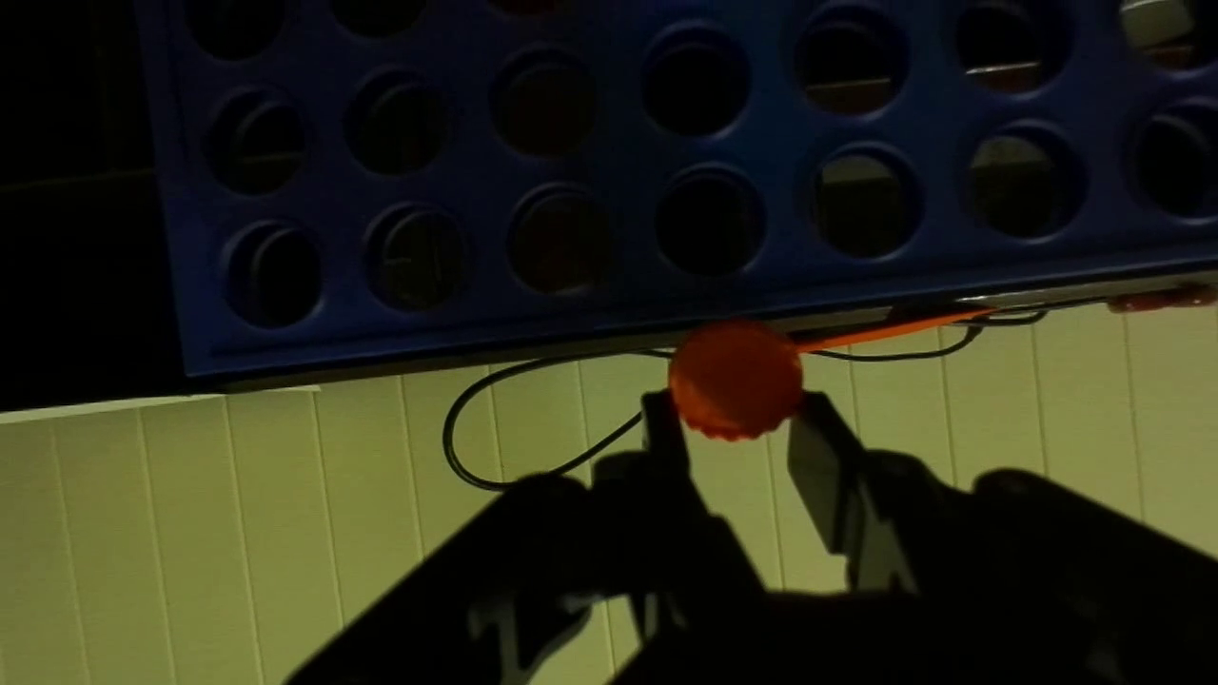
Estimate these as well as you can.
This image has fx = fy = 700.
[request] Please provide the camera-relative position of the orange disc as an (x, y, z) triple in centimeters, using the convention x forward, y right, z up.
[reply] (15.9, 2.8, -0.7)
